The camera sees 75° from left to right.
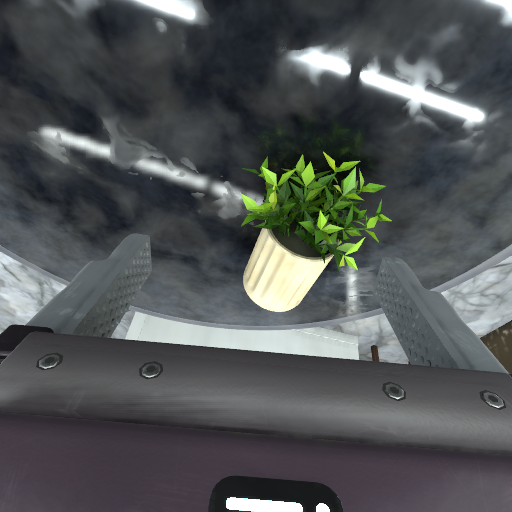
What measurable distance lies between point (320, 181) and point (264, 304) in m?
0.116

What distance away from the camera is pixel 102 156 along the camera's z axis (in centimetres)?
25.8

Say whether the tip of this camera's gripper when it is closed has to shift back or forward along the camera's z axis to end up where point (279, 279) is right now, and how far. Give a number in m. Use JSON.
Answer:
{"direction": "forward", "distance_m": 0.096}

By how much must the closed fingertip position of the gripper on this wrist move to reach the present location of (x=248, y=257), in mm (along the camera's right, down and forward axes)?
(-12, -2, 166)

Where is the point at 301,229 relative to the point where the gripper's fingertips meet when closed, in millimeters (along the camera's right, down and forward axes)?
(31, -24, 93)

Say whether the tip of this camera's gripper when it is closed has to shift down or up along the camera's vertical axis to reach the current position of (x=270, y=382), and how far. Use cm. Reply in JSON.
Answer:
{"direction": "down", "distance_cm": 2.2}

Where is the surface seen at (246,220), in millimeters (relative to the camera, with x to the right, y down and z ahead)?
(-6, -23, 216)

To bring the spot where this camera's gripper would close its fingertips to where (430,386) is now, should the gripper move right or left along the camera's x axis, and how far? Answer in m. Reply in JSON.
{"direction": "right", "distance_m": 0.033}

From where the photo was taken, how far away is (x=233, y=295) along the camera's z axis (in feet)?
1.256

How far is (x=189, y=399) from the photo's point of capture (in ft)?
0.207

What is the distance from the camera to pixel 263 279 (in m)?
0.269

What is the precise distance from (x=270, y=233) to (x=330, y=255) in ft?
0.154

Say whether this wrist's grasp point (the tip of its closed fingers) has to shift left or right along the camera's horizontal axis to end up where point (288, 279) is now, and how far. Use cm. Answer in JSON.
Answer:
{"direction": "right", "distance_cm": 2.0}

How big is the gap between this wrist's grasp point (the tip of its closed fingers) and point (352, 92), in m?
0.123

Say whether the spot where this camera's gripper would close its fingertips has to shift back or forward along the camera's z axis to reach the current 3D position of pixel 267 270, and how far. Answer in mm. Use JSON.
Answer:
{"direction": "forward", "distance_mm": 96}

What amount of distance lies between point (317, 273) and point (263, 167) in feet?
0.315

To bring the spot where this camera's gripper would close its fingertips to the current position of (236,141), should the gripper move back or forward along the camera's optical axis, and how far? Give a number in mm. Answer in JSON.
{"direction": "forward", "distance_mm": 72}

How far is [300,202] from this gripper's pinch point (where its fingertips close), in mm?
73

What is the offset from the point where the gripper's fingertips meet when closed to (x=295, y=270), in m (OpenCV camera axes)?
(0.025, 0.007, 0.081)

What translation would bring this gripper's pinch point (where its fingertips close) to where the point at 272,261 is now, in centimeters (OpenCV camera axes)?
(0.8, 0.0, 8.7)
